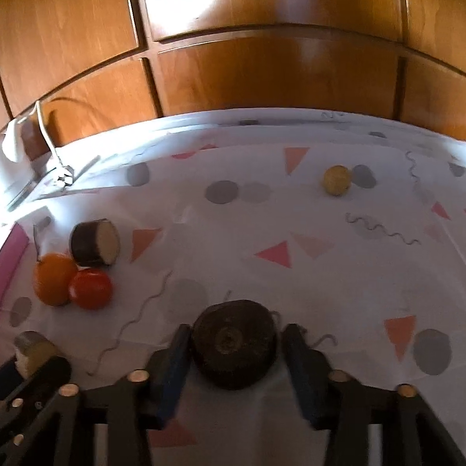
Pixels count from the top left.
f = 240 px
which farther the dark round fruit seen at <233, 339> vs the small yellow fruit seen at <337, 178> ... the small yellow fruit
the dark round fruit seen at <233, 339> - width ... 1.5 inches
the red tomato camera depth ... 5.3 inches
